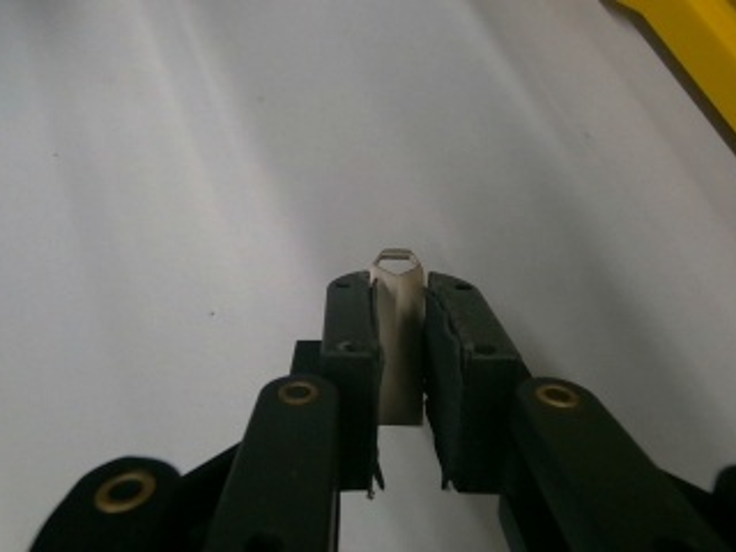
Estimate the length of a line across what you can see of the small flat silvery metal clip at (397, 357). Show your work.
Real span ≈ 3.2 cm
Edges: (397, 249), (397, 424)
Span in pixels = 424 - 249 = 175 px
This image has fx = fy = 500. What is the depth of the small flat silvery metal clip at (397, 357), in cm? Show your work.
Depth = focal length × real span / span in pixels = 500 × 3.2 / 175 = 9.1 cm
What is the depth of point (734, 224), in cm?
14.2
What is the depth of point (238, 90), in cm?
17.1
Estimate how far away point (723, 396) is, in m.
0.13
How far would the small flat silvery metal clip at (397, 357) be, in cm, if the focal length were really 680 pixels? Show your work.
Depth = focal length × real span / span in pixels = 680 × 3.2 / 175 = 12.4 cm
